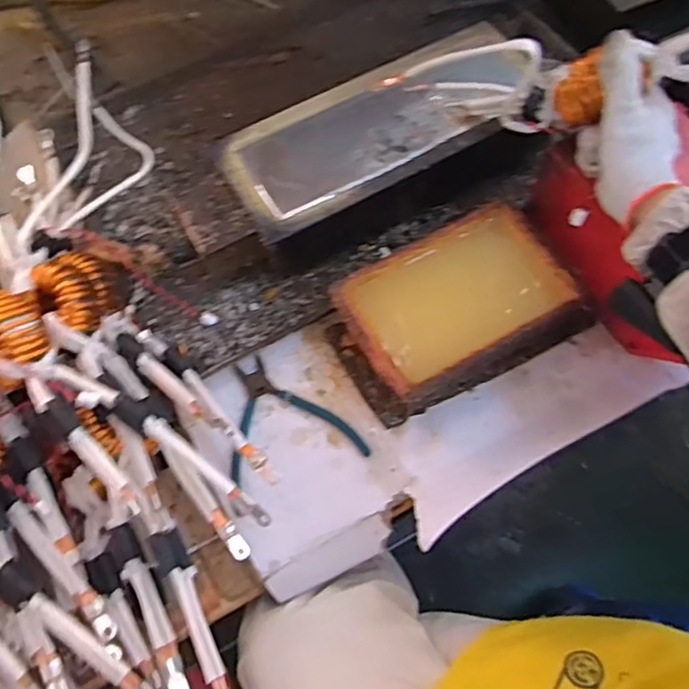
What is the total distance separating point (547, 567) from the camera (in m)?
1.322

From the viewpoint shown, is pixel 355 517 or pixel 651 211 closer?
pixel 651 211

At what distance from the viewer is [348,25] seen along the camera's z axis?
819 millimetres

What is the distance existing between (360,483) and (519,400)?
166 mm

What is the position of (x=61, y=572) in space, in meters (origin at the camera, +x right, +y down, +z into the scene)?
(-0.218, 0.176, 0.492)

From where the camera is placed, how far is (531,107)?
56.9 centimetres

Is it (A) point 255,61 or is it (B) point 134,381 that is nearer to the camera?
(B) point 134,381

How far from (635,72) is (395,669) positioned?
0.508 m

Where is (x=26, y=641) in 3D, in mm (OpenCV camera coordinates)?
(-236, 220, 474)

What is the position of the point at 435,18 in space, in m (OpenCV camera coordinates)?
(0.114, -0.410, 0.804)

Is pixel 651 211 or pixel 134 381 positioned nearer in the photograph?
pixel 651 211

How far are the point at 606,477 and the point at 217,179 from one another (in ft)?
3.702

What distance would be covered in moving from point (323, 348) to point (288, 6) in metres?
0.526

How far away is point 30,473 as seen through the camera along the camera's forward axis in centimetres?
52.3

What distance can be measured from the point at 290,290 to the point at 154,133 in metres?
0.282

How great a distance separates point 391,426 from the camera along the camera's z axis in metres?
0.583

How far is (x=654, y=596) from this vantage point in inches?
52.40

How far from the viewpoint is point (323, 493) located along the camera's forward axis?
1.857 ft

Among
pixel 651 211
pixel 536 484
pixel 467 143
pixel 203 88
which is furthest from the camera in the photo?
pixel 536 484

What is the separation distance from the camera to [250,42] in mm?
838

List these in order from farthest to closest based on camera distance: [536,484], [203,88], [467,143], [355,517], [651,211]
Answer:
[536,484], [203,88], [467,143], [355,517], [651,211]

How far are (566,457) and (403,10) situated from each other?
38.69 inches

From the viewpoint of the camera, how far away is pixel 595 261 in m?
0.563
